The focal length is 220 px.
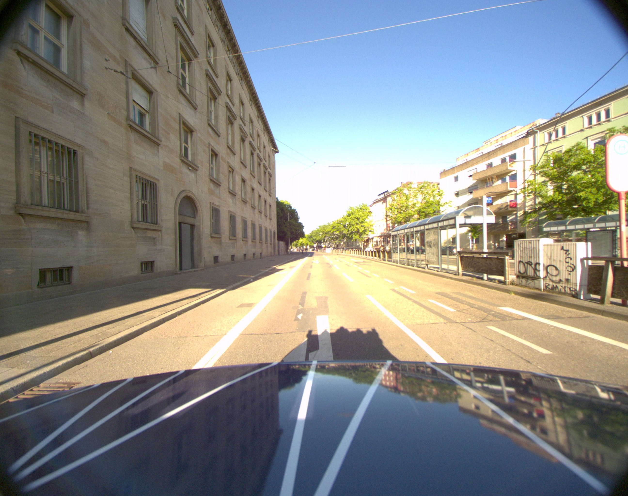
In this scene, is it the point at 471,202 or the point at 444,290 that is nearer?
the point at 444,290

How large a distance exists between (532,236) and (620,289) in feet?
107

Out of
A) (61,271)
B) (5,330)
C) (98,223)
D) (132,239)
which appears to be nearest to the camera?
(5,330)

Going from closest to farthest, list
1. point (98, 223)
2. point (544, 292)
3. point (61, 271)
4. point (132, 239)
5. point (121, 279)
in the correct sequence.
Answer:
point (544, 292) → point (61, 271) → point (98, 223) → point (121, 279) → point (132, 239)

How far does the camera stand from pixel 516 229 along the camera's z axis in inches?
1186

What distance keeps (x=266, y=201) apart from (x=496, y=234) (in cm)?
3547

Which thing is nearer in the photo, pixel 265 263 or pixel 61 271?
pixel 61 271

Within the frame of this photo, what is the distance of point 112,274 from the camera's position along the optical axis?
802cm

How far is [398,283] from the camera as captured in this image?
9541 millimetres

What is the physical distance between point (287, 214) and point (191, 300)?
52.3 metres

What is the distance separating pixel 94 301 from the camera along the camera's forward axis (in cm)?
666

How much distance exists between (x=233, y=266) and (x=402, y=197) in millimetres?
36160

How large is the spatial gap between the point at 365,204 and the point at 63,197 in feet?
219

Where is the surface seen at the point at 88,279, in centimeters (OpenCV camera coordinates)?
(-741, 95, 721)

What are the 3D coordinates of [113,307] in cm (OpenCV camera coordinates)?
(-554, 157, 605)

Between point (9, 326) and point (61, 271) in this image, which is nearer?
point (9, 326)

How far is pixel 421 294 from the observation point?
7249mm

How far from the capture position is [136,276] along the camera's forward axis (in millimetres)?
9105

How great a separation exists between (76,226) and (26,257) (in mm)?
1464

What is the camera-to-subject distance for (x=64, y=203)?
6788 millimetres

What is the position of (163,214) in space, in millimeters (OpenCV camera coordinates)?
(-7425, -1752, 10804)

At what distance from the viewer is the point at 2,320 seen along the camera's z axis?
491 centimetres

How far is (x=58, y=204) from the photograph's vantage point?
6.70m
